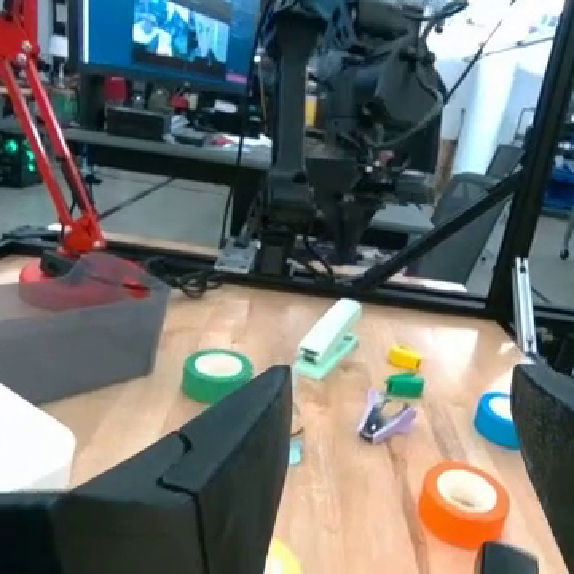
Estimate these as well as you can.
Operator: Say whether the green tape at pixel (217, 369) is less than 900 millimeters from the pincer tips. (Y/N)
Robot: Y
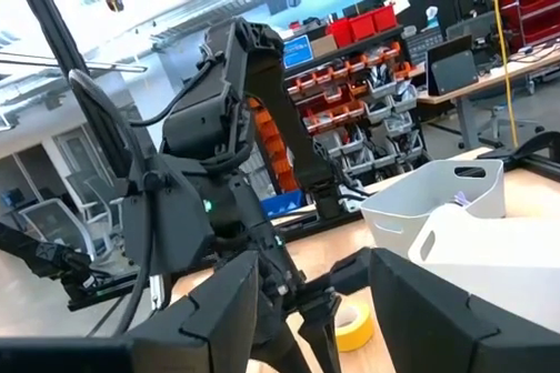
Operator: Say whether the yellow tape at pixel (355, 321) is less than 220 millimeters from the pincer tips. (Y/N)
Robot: N
